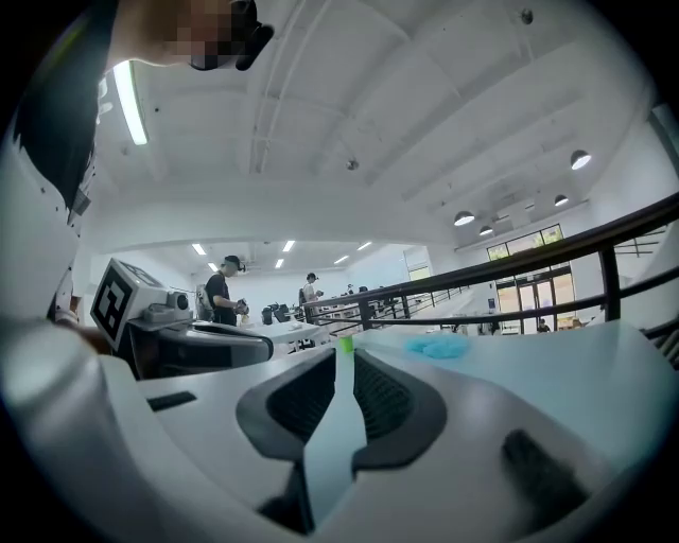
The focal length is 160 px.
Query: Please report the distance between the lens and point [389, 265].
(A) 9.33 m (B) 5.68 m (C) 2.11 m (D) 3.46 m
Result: B
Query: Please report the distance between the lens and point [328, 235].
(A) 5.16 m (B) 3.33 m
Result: B
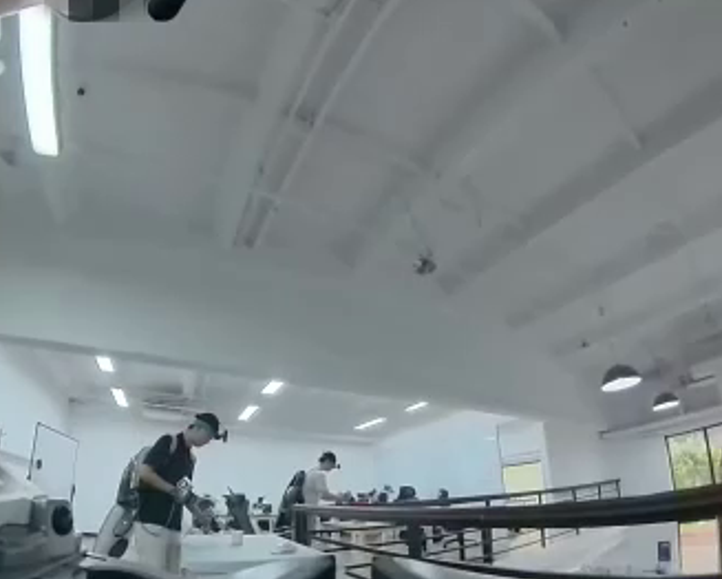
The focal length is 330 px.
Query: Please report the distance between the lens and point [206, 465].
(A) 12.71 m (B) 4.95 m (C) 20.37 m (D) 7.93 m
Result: B
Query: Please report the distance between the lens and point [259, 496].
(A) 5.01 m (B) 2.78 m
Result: A
